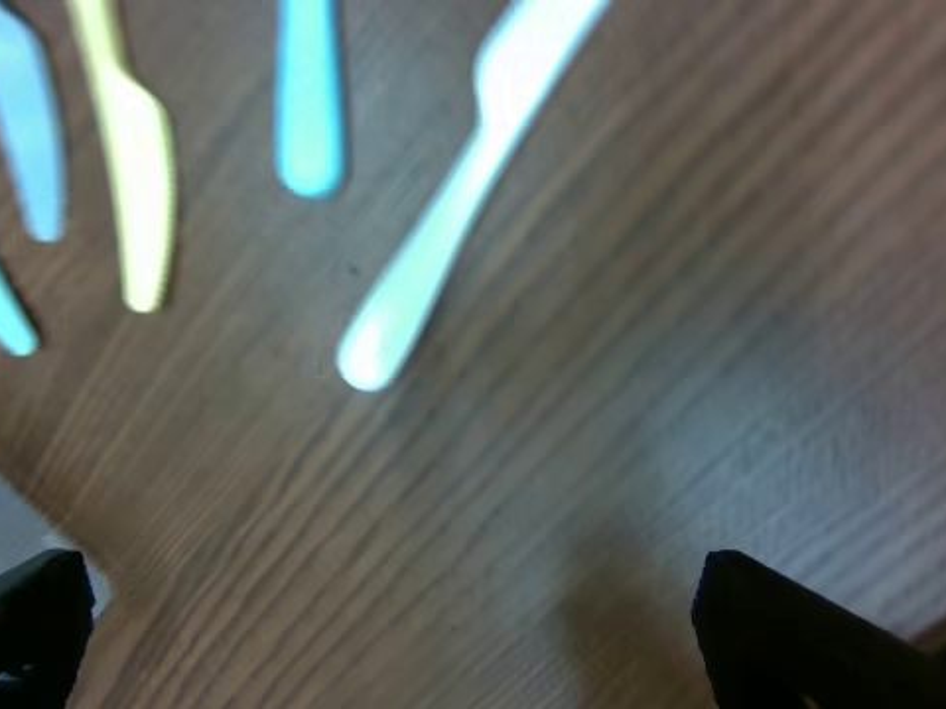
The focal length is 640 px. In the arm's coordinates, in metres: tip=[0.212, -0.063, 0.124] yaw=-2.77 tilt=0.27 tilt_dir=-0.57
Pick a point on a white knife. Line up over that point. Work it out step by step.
White knife: at (535, 40)
Going straight down, the gripper lands at: (446, 375)
Offset right in the image ≈ 0.024 m
Offset up in the image ≈ 0.106 m
Image right, in the arm's axes = (cos(yaw), sin(yaw)) = (cos(-2.77), sin(-2.77)) = (-0.932, -0.363)
Image up, in the arm's axes = (-sin(yaw), cos(yaw)) = (0.363, -0.932)
Move = offset right × image right + offset up × image up = 0.024 × (-0.932, -0.363) + 0.106 × (0.363, -0.932) = (0.016, -0.108) m
New position = tip + move = (0.212, -0.063) + (0.016, -0.108) = (0.228, -0.171) m
Length of the move = √(0.016² + (-0.108)²) = 0.109 m
Lined up to begin with (within 0.02 m)? 0.109 ≥ 0.02, so no
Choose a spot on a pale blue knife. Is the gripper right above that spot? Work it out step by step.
Pale blue knife: at (4, 48)
Going straight down, the gripper lands at: (446, 375)
Offset right in the image ≈ -0.157 m
Offset up in the image ≈ 0.112 m
Image right, in the arm's axes = (cos(yaw), sin(yaw)) = (cos(-2.77), sin(-2.77)) = (-0.932, -0.363)
Image up, in the arm's axes = (-sin(yaw), cos(yaw)) = (0.363, -0.932)
Move = offset right × image right + offset up × image up = -0.157 × (-0.932, -0.363) + 0.112 × (0.363, -0.932) = (0.187, -0.047) m
New position = tip + move = (0.212, -0.063) + (0.187, -0.047) = (0.399, -0.110) m
Length of the move = √(0.187² + (-0.047)²) = 0.193 m
Lined up (within 0.02 m)? 0.193 ≥ 0.02, so no
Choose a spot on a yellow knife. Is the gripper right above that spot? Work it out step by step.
Yellow knife: at (136, 134)
Going straight down, the gripper lands at: (446, 375)
Offset right in the image ≈ -0.109 m
Offset up in the image ≈ 0.081 m
Image right, in the arm's axes = (cos(yaw), sin(yaw)) = (cos(-2.77), sin(-2.77)) = (-0.932, -0.363)
Image up, in the arm's axes = (-sin(yaw), cos(yaw)) = (0.363, -0.932)
Move = offset right × image right + offset up × image up = -0.109 × (-0.932, -0.363) + 0.081 × (0.363, -0.932) = (0.131, -0.036) m
New position = tip + move = (0.212, -0.063) + (0.131, -0.036) = (0.343, -0.099) m
Length of the move = √(0.131² + (-0.036)²) = 0.136 m
Lined up (within 0.02 m)? 0.136 ≥ 0.02, so no
